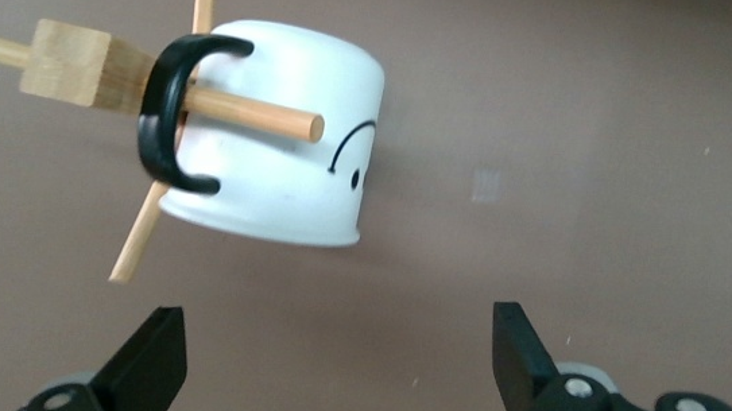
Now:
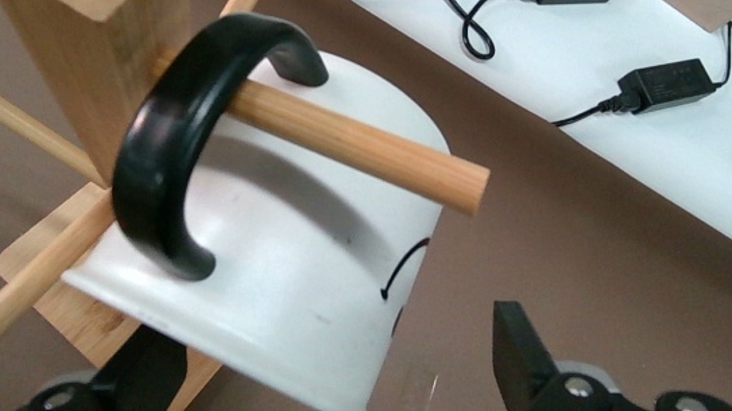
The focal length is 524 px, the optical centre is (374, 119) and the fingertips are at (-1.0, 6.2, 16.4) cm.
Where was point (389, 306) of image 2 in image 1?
[340, 175]
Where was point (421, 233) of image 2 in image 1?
[358, 119]
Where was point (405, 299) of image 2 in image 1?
[359, 165]
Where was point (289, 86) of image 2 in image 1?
[232, 61]
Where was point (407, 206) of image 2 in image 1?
[341, 106]
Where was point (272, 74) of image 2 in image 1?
[221, 56]
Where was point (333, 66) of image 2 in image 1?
[260, 35]
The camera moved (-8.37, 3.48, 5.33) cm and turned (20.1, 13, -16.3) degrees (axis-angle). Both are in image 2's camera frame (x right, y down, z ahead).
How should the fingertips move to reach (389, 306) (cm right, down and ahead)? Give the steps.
Match in image 1: (340, 175)
Lens distortion: small
Without the rotation = (340, 175) rotated by (-20.1, -13, 16.3) degrees = (161, 350)
Parallax in x = 161 - 389 = -228 px
Pixels from centre = 161 - 374 = -213 px
Depth = (focal length * move right - pixels from centre * move ahead) / parallax = (524 * (-8.37) - (-213) * 5.33) / (-228) = (-4385.88 - (-1135.29)) / (-228) = -3250.59 / (-228) = 14.3 cm
Right of the camera = (x - centre x) * depth / focal length = (389 - 374) * 14.3 / 524 = 0.4 cm
Down from the camera = (y - centre y) * depth / focal length = (306 - 119) * 14.3 / 524 = 5.1 cm
From the fingertips = (right, down, depth) - fingertips = (0.4, 5.1, 14.3) - (-1.0, 6.2, 16.4) = (1.4, -1.1, -2.1) cm
If I closed now, would that point be between the fingertips? maybe
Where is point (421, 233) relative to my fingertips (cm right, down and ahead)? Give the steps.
Match in image 1: (358, 119)
Lens distortion: small
Without the rotation = (358, 119) rotated by (-20.1, -13, 16.3) degrees = (204, 289)
Parallax in x = 204 - 421 = -217 px
Pixels from centre = 204 - 374 = -170 px
Depth = (focal length * move right - pixels from centre * move ahead) / parallax = (524 * (-8.37) - (-170) * 5.33) / (-217) = (-4385.88 - (-906.1)) / (-217) = -3479.78 / (-217) = 16.0 cm
Right of the camera = (x - centre x) * depth / focal length = (421 - 374) * 16.0 / 524 = 1.4 cm
Down from the camera = (y - centre y) * depth / focal length = (233 - 119) * 16.0 / 524 = 3.5 cm
From the fingertips = (right, down, depth) - fingertips = (1.4, 3.5, 16.0) - (-1.0, 6.2, 16.4) = (2.4, -2.7, -0.4) cm
If I closed now, would that point be between the fingertips? no
